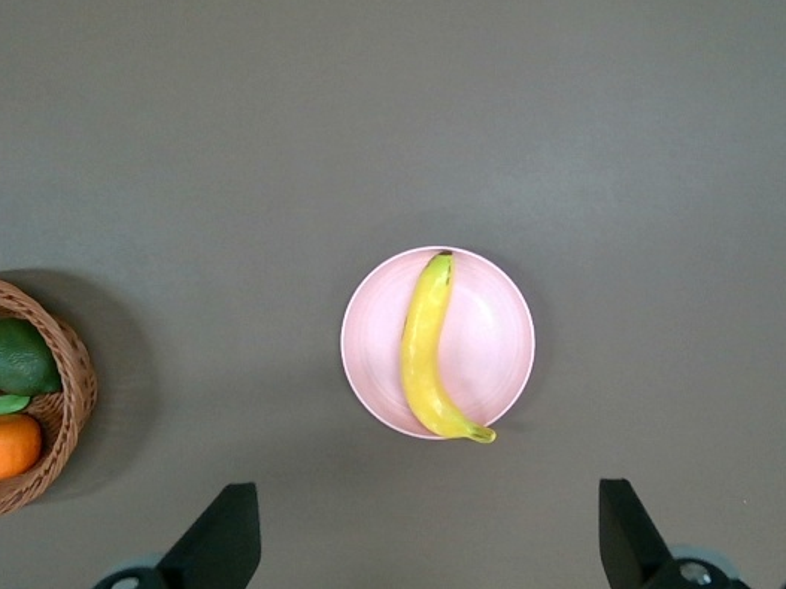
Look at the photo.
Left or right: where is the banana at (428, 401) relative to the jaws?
left
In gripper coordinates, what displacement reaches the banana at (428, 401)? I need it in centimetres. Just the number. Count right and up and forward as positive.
(-2.4, -10.6, 39.9)
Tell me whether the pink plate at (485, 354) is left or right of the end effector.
right
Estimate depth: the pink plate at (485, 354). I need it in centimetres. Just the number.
60.7
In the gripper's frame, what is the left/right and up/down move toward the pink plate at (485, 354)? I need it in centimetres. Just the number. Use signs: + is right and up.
(3.4, -6.8)
